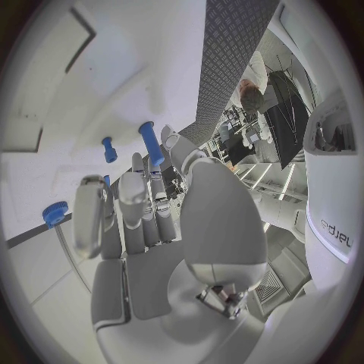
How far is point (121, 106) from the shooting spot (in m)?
0.073

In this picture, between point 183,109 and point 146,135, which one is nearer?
point 146,135

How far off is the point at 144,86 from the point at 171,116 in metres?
0.075

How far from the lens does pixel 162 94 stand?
0.093 meters

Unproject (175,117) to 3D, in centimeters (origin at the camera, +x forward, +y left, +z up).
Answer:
(15.2, 0.4, 8.3)

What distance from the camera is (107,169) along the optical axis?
0.498 ft

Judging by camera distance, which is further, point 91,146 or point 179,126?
point 179,126

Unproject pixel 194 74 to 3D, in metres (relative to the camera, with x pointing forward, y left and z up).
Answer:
(0.090, -0.018, 0.096)

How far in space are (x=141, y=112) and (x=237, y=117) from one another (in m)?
3.080

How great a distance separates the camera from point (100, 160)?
0.117 metres

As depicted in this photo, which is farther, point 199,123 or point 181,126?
point 199,123

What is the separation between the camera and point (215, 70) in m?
0.097

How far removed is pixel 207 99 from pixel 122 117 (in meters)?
0.146

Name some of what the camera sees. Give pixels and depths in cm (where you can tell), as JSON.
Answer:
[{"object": "blue knob", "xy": [54, 213]}, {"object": "blue peg", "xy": [151, 143], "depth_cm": 11.4}]

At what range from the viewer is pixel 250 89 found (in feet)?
1.531

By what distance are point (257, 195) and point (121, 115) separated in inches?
19.70

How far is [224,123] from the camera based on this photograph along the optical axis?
65.04 inches

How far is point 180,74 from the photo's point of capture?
0.264 feet
